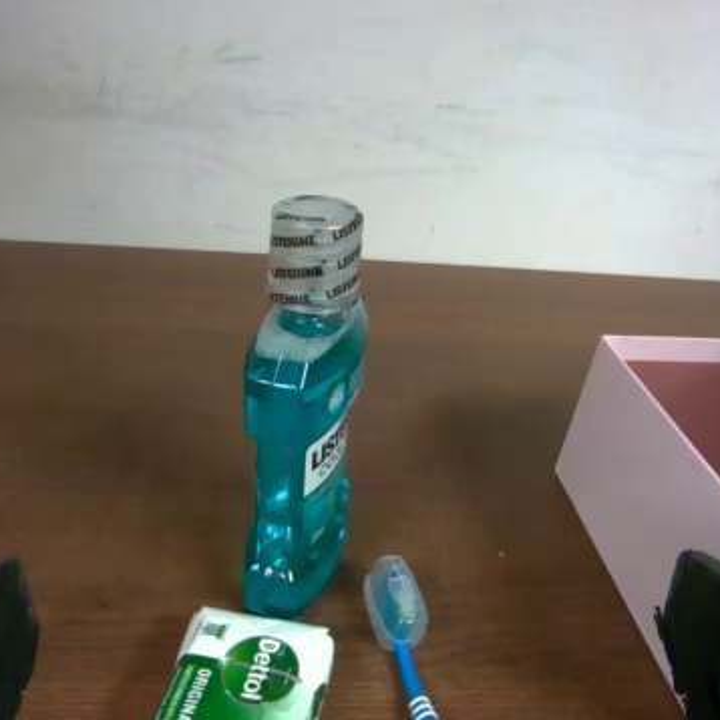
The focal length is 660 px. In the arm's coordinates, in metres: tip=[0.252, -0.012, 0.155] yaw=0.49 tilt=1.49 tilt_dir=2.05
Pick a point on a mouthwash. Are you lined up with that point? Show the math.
Mouthwash: at (304, 439)
Going straight down, the gripper lands: below the picture
Error right in the picture ≈ -0.011 m
Error up in the picture ≈ 0.119 m
Picture right, in the arm's axes = (cos(yaw), sin(yaw)) = (cos(0.49), sin(0.49)) = (0.882, 0.471)
Picture up, in the arm's axes = (-sin(yaw), cos(yaw)) = (-0.471, 0.882)
Move = error right · picture right + error up · picture up = -0.011 · (0.882, 0.471) + 0.119 · (-0.471, 0.882) = (-0.066, 0.100) m
Goal = tip + move = (0.252, -0.012) + (-0.066, 0.100) = (0.186, 0.088) m
Distance to move = √((-0.066)² + 0.100²) = 0.120 m
Lined up (within 0.02 m)? 0.120 ≥ 0.02, so no
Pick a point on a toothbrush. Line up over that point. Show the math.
Toothbrush: at (397, 612)
Going straight down, the gripper lands: below the picture
Error right in the picture ≈ 0.033 m
Error up in the picture ≈ 0.114 m
Picture right, in the arm's axes = (cos(yaw), sin(yaw)) = (cos(0.49), sin(0.49)) = (0.882, 0.471)
Picture up, in the arm's axes = (-sin(yaw), cos(yaw)) = (-0.471, 0.882)
Move = error right · picture right + error up · picture up = 0.033 · (0.882, 0.471) + 0.114 · (-0.471, 0.882) = (-0.025, 0.116) m
Goal = tip + move = (0.252, -0.012) + (-0.025, 0.116) = (0.227, 0.104) m
Distance to move = √((-0.025)² + 0.116²) = 0.119 m
Already lined up (within 0.02 m)? 0.119 ≥ 0.02, so no
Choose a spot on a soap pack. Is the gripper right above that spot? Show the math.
Soap pack: at (248, 670)
Going straight down, the gripper lands: below the picture
Error right in the picture ≈ -0.023 m
Error up in the picture ≈ 0.074 m
Picture right, in the arm's axes = (cos(yaw), sin(yaw)) = (cos(0.49), sin(0.49)) = (0.882, 0.471)
Picture up, in the arm's axes = (-sin(yaw), cos(yaw)) = (-0.471, 0.882)
Move = error right · picture right + error up · picture up = -0.023 · (0.882, 0.471) + 0.074 · (-0.471, 0.882) = (-0.055, 0.054) m
Goal = tip + move = (0.252, -0.012) + (-0.055, 0.054) = (0.197, 0.042) m
Distance to move = √((-0.055)² + 0.054²) = 0.077 m
Lined up (within 0.02 m)? 0.077 ≥ 0.02, so no
